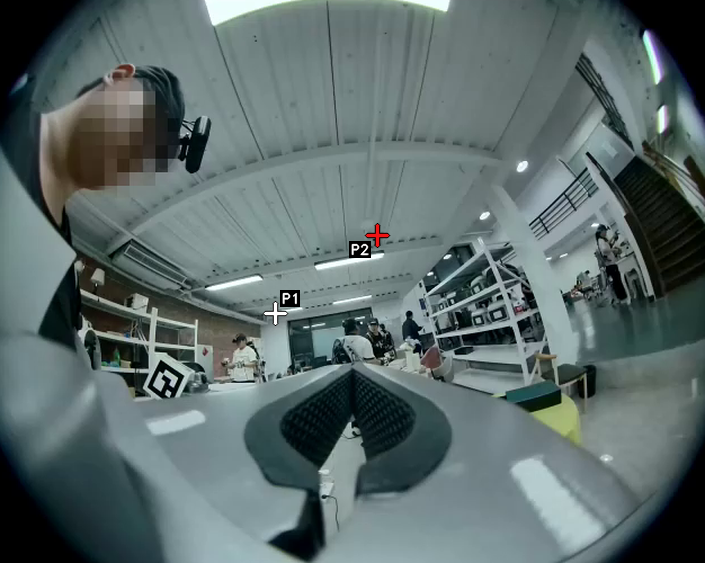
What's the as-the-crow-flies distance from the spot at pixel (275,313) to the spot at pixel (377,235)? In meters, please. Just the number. 3.94
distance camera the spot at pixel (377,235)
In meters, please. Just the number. 2.90
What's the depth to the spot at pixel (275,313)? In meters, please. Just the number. 4.97
